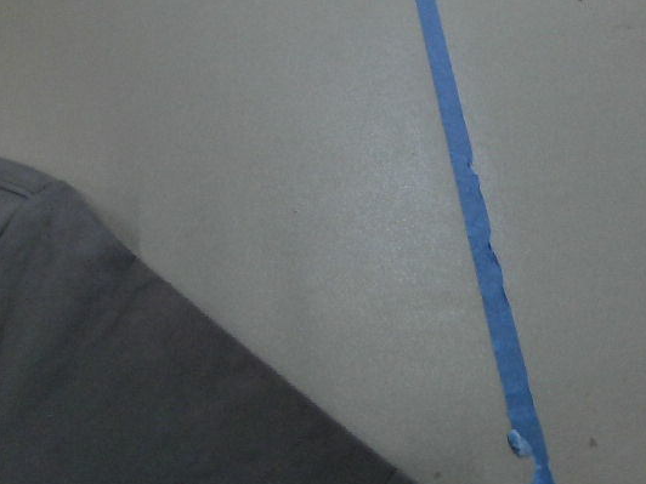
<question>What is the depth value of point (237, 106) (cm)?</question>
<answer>27.3 cm.</answer>
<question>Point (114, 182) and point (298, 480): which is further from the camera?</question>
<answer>Point (114, 182).</answer>
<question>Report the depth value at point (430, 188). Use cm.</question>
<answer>24.6 cm.</answer>
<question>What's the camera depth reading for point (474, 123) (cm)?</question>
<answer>26.0 cm.</answer>
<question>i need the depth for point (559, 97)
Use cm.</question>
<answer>26.3 cm.</answer>
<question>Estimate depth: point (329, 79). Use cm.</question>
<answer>27.7 cm.</answer>
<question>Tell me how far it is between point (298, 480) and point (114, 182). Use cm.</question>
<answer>15.4 cm.</answer>
